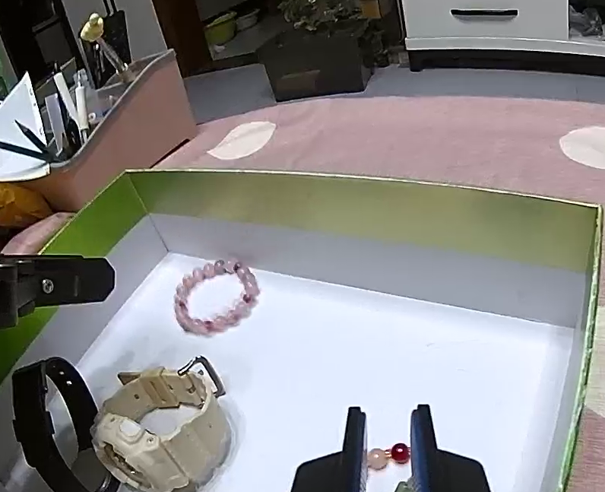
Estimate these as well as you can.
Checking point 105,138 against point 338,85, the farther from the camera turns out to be point 338,85.
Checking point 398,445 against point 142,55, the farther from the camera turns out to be point 142,55.
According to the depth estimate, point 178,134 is 50.0 cm from the camera.
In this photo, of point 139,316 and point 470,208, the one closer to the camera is point 470,208.
